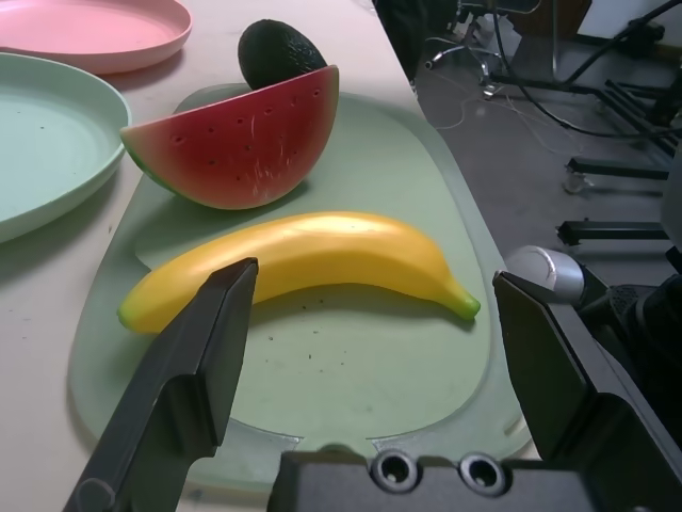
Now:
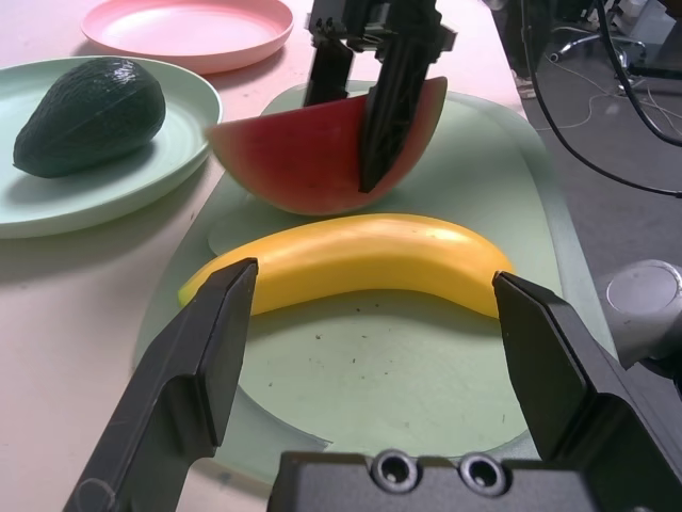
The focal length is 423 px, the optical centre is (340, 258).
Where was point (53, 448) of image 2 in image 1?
out of view
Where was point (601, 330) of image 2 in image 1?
hidden
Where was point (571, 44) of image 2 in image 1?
[441, 53]
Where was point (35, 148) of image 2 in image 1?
out of view
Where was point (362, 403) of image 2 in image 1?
[325, 396]
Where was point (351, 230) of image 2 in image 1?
[293, 230]
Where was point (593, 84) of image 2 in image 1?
[463, 90]
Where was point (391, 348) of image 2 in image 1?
[343, 340]
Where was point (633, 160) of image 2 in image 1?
[502, 157]
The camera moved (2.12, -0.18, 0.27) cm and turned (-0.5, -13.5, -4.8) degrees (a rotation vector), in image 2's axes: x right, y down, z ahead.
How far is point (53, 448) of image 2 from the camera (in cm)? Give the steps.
Match in image 1: out of view, so can't triangulate
Depth by eye: about 15.8 cm
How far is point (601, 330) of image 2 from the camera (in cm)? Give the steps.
Match in image 1: hidden, so can't triangulate
Depth by eye: about 19.5 cm
